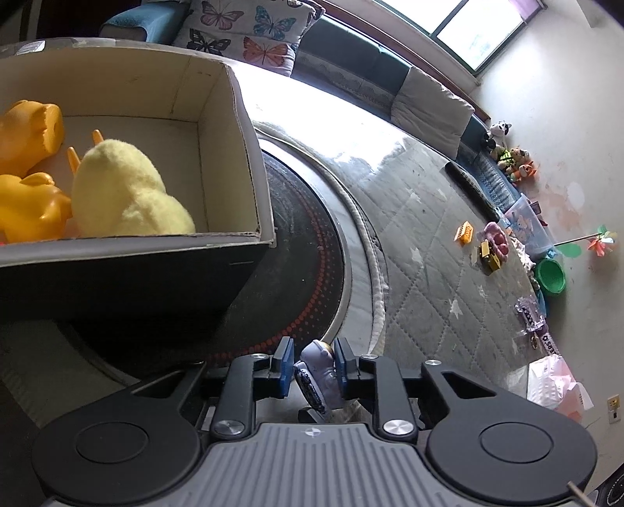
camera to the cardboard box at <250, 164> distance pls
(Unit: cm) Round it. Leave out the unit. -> 14
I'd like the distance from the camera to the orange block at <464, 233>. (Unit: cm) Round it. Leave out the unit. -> 38
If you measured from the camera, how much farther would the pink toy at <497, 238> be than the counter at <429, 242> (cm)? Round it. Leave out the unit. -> 13
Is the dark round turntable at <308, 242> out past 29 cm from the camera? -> No
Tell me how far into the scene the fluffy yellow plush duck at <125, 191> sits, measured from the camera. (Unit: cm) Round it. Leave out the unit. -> 11
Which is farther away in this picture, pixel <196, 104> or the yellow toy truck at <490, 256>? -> yellow toy truck at <490, 256>
